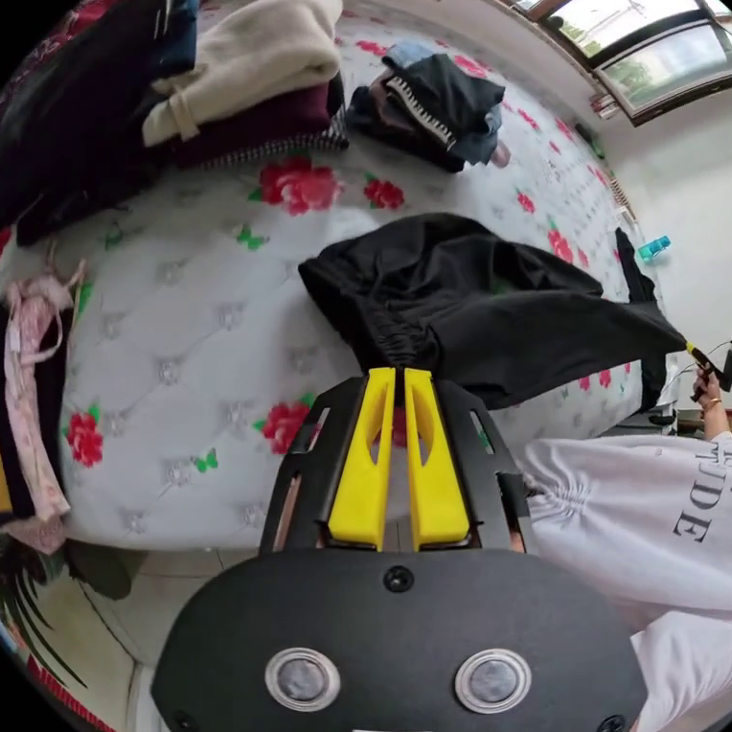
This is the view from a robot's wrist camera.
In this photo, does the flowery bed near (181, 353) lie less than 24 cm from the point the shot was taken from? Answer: no
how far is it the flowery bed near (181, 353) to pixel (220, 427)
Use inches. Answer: 5.2 in
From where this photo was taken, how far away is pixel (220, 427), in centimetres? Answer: 38.2 cm
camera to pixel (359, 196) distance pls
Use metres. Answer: 0.503 m
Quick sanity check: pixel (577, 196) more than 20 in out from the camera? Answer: yes
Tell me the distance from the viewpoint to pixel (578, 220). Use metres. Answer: 0.846 m
